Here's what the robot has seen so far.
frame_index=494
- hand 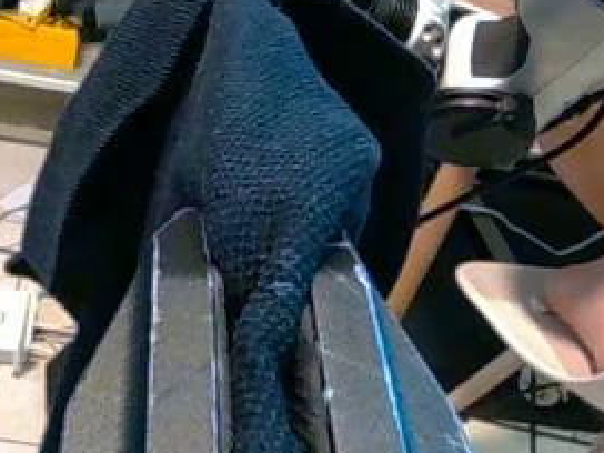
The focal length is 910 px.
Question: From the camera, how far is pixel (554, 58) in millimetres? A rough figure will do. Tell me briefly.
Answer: 426 mm, roughly.

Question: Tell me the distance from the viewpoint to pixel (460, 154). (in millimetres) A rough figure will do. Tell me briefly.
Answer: 473 mm or so.

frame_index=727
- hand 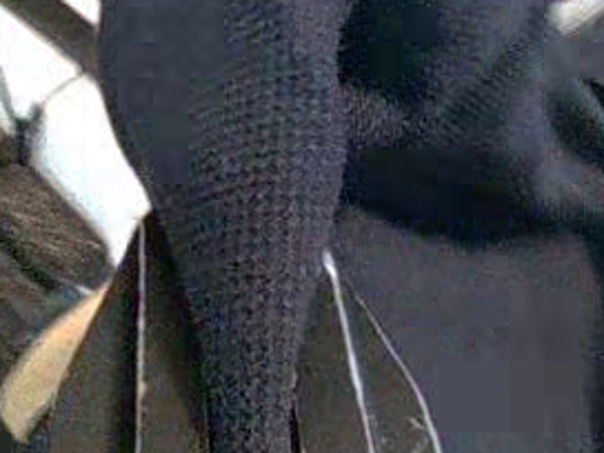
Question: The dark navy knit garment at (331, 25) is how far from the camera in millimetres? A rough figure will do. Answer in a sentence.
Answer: The dark navy knit garment at (331, 25) sits about 82 mm away.

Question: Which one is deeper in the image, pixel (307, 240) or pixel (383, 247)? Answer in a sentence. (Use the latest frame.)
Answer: My answer is pixel (383, 247).

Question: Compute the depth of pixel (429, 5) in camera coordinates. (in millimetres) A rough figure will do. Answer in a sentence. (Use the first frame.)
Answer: That's 445 mm.

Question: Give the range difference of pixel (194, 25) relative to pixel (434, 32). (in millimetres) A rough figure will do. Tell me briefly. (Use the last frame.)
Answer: Estimated -30 mm.

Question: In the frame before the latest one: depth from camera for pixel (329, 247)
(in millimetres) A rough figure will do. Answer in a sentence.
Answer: It's 92 mm away.

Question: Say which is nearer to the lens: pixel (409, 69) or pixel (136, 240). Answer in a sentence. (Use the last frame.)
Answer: The closer one is pixel (136, 240).

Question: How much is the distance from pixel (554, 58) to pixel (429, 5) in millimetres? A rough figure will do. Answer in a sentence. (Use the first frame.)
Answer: The distance is about 63 mm.

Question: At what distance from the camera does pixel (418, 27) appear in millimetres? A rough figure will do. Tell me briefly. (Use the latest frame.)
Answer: Depth: 112 mm.

